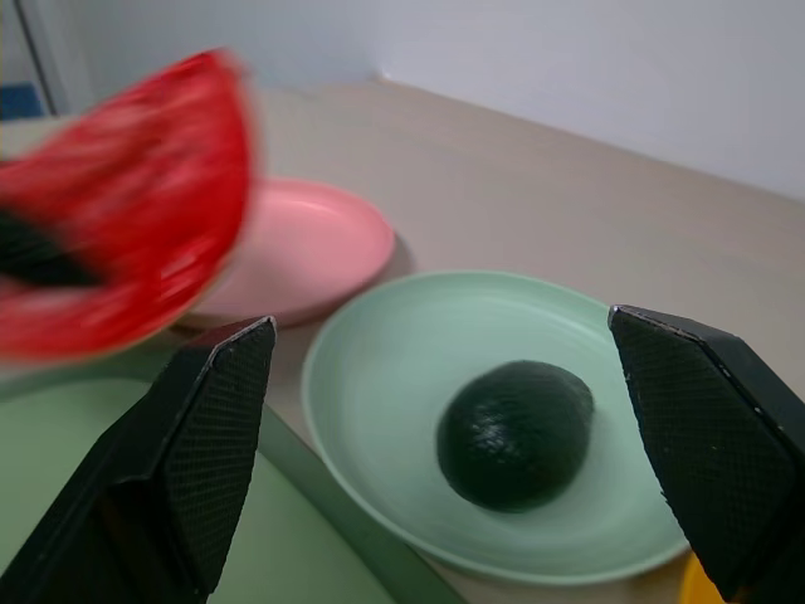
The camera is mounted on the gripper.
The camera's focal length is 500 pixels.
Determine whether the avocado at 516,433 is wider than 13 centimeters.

no

